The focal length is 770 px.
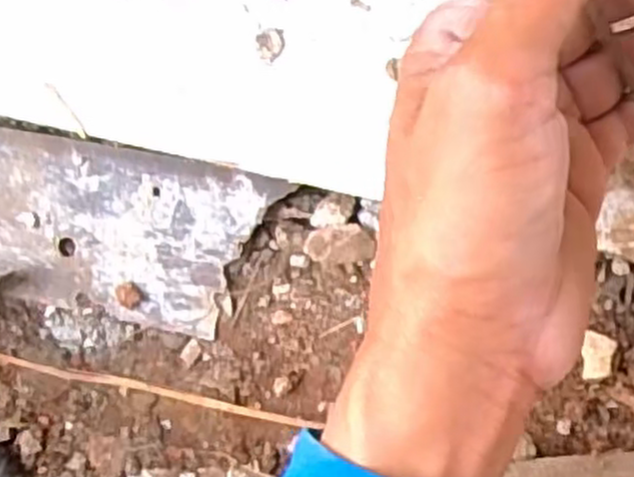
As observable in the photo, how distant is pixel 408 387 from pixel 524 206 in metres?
0.052

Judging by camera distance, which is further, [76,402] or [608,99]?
[76,402]

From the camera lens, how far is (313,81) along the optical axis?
299 millimetres

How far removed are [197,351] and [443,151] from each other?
0.219 metres

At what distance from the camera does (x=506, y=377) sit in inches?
7.53

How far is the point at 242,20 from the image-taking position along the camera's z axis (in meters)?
0.300

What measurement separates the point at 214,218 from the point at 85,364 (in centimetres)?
10.2

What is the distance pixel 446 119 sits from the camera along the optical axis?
177mm

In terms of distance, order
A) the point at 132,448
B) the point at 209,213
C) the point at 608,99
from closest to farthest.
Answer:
1. the point at 608,99
2. the point at 209,213
3. the point at 132,448

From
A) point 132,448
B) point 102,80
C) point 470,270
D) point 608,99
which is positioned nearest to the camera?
point 470,270

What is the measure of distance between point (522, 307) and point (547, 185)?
3.1 cm

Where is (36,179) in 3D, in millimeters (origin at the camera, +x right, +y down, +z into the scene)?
(-130, -28, 369)

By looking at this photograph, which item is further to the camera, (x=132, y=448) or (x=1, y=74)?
(x=132, y=448)

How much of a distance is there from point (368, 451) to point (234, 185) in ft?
0.580

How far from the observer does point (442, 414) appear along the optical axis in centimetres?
18.6

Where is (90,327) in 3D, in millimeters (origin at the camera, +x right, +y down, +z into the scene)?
(-108, 42, 381)

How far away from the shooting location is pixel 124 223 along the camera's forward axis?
14.23 inches

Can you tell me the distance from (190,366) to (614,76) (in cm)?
23.0

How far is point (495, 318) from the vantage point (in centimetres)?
18.2

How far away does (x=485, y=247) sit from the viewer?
17.4cm

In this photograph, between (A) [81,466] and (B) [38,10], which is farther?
(A) [81,466]

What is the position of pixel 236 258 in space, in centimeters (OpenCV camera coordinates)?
(-3.6, 0.9, 35.1)

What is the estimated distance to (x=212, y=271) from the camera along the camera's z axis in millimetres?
354
